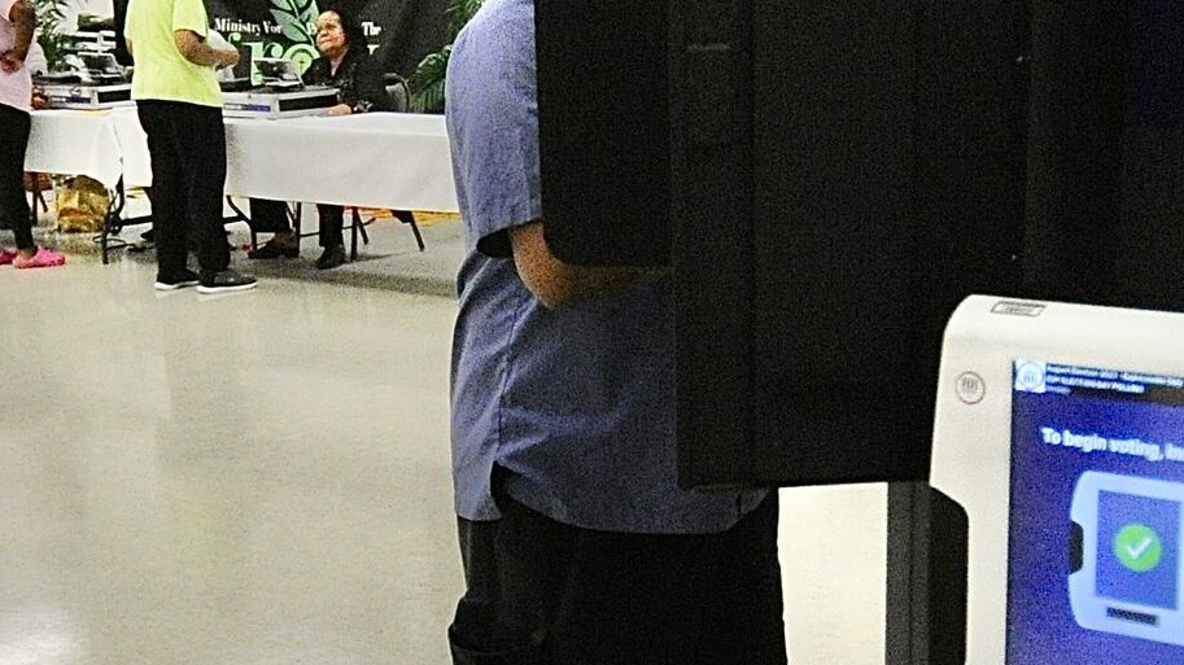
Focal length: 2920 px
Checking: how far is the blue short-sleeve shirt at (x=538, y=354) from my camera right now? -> 353 cm
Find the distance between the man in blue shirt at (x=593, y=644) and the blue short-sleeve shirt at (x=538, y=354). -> 36 cm
